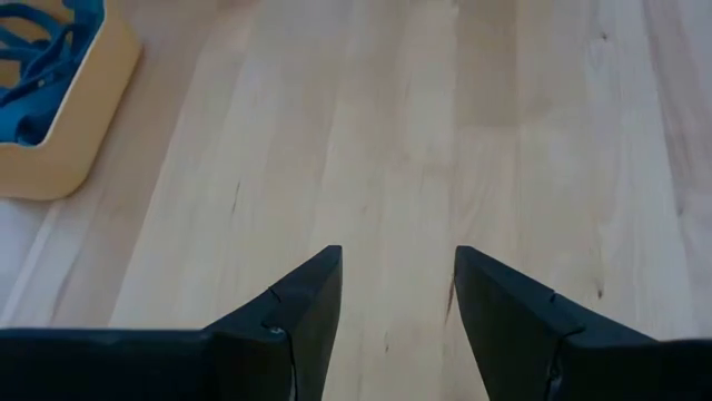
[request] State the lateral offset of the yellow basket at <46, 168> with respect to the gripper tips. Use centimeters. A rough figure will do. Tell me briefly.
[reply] My estimate is 24 cm left.
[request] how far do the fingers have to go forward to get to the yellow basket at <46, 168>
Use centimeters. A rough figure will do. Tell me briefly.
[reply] Around 16 cm forward.
